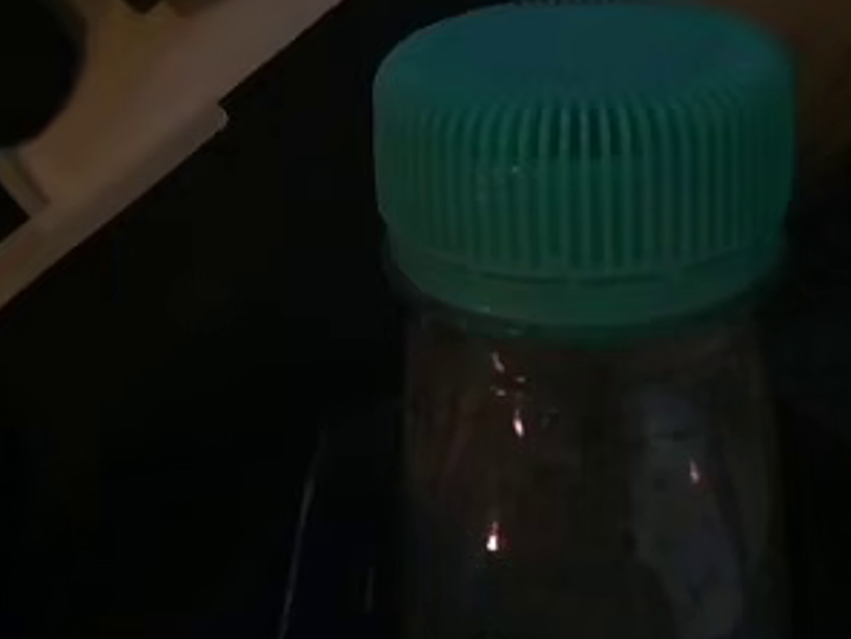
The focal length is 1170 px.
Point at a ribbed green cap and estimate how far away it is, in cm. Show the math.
Pixel: (585, 159)
Endpoints: (376, 167), (792, 167)
Span in the image = 792 - 376 = 416 px
True span ≈ 2.6 cm
Depth = focal length × true span / span in the image = 1170 × 2.6 / 416 = 7.3 cm
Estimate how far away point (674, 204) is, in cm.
6.8
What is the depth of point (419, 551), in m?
0.078
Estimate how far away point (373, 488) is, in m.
0.085
